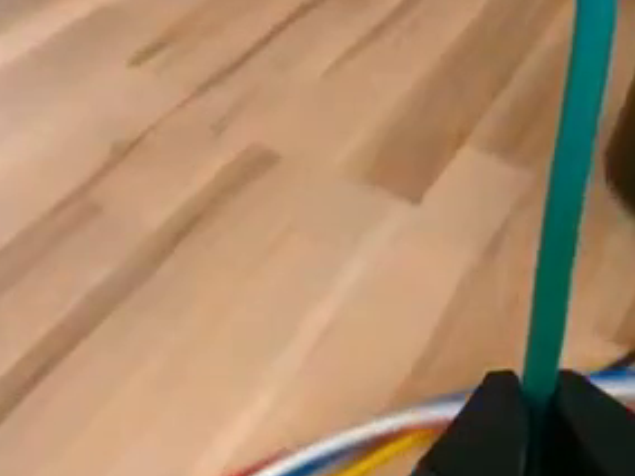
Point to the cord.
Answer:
(542, 356)

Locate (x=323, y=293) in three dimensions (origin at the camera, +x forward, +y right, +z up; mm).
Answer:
(301, 4, -23)

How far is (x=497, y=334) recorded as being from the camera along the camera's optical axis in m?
0.285

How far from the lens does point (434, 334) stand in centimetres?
28.6

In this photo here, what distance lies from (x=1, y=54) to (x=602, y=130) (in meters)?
0.311

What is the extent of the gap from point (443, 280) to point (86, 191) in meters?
0.161

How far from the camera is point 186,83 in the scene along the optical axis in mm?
391

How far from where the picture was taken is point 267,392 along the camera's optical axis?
27.0cm

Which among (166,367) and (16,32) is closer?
(166,367)

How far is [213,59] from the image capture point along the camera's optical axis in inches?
16.00

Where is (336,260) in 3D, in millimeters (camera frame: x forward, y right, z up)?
(313, 9, -10)

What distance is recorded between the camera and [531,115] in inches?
15.00

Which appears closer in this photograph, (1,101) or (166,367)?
(166,367)

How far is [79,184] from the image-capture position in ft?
1.121

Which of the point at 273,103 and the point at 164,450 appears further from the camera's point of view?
the point at 273,103

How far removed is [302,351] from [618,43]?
0.962 ft

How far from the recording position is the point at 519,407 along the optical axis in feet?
0.281

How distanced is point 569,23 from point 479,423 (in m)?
0.417
